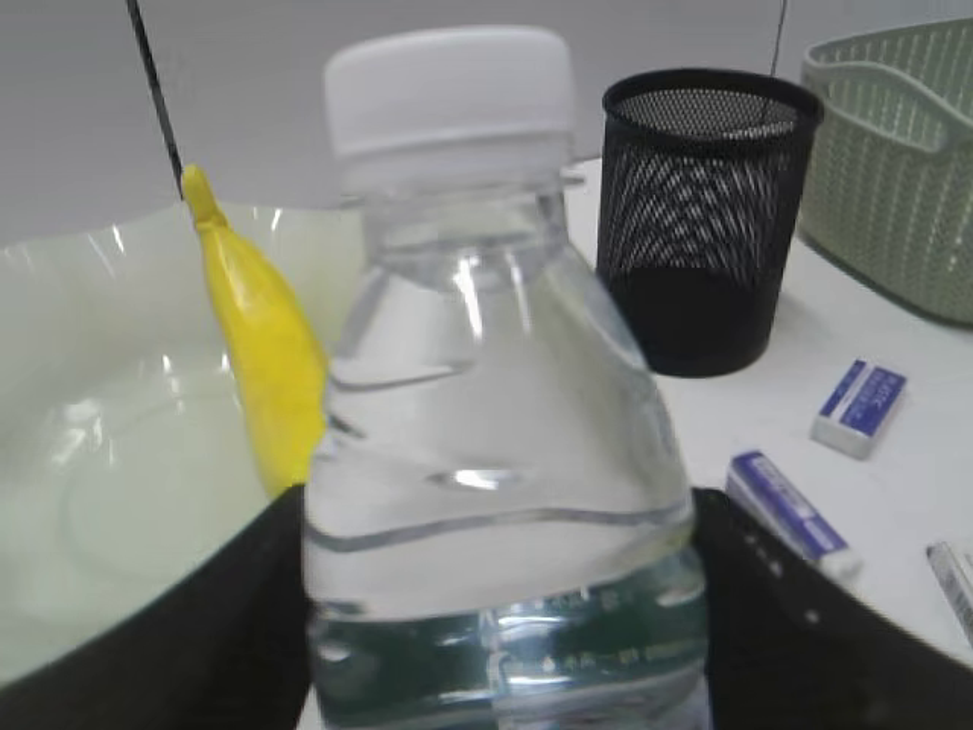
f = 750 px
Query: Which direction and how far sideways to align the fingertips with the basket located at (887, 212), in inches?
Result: It comes to 6.8 inches to the right.
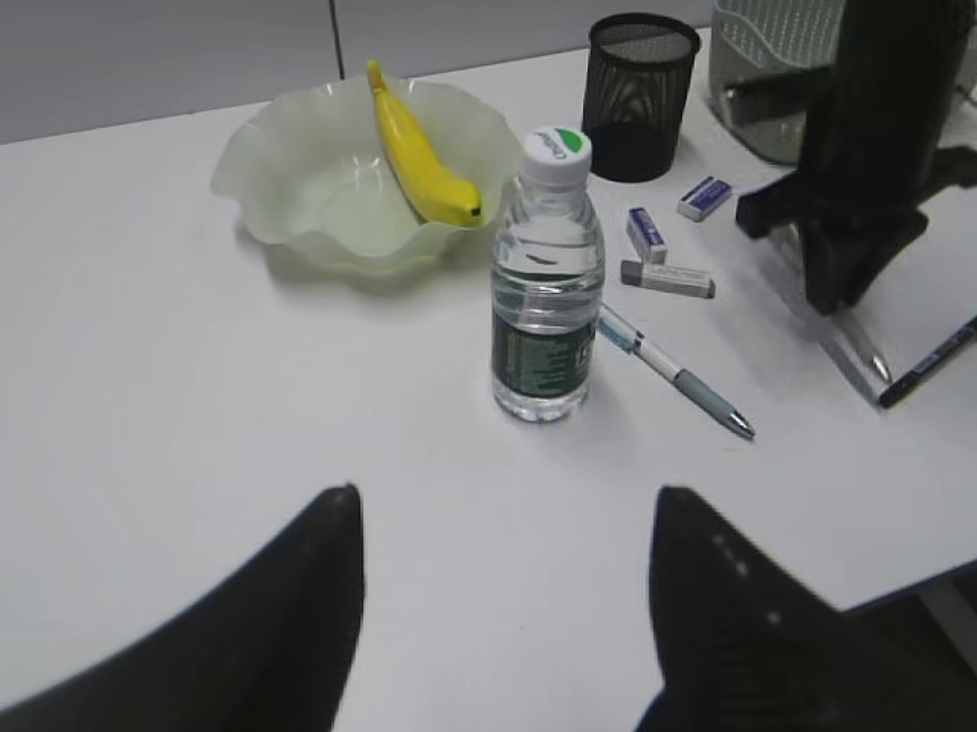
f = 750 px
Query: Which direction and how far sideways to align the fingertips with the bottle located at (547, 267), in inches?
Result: It comes to 0.9 inches to the right.
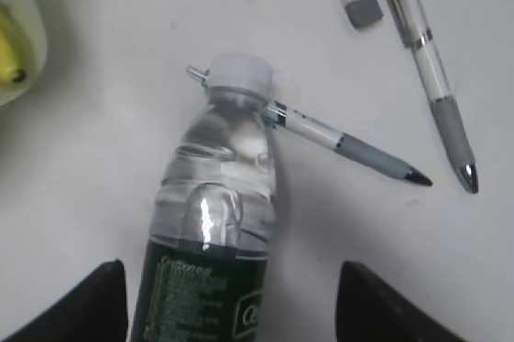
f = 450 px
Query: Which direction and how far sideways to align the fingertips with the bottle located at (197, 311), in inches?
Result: It comes to 0.5 inches to the left.
